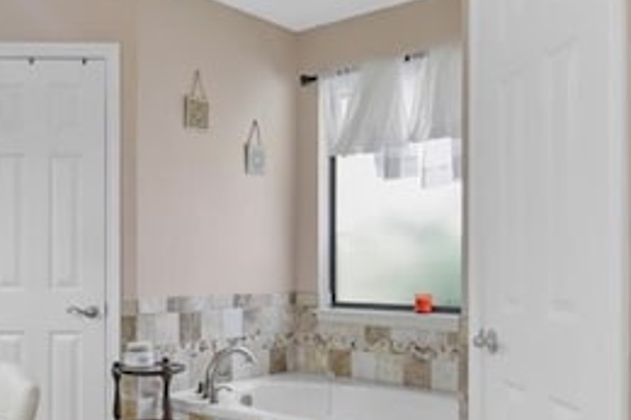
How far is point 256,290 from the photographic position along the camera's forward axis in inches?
152

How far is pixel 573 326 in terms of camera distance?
1.58 m

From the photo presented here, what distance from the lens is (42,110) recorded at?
316 centimetres

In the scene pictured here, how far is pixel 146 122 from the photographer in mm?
3285

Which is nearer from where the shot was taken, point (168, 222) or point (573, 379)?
point (573, 379)

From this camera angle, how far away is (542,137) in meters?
1.75

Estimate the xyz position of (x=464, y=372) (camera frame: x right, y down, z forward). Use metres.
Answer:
(0.42, 0.47, 2.15)

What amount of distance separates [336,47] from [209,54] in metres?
0.80

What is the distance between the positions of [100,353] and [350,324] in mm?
1355

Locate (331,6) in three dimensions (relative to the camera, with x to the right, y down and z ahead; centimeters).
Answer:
(6, -103, 389)

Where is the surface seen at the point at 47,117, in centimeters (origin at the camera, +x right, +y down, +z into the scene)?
(-120, -41, 316)

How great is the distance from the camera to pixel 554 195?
1692 millimetres

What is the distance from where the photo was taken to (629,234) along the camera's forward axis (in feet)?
4.59

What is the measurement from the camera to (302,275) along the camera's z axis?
4.13 meters

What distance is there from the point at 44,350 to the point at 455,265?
201 centimetres

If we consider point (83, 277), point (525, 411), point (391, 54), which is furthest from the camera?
point (391, 54)

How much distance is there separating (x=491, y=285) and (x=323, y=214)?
218 centimetres

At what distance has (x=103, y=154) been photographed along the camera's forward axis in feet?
10.4

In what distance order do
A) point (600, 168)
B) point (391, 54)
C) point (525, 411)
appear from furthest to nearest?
point (391, 54)
point (525, 411)
point (600, 168)

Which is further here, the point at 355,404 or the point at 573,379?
the point at 355,404

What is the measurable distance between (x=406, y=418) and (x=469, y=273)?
1.54 m

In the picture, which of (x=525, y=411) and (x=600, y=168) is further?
(x=525, y=411)

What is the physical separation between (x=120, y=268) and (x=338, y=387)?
4.21ft
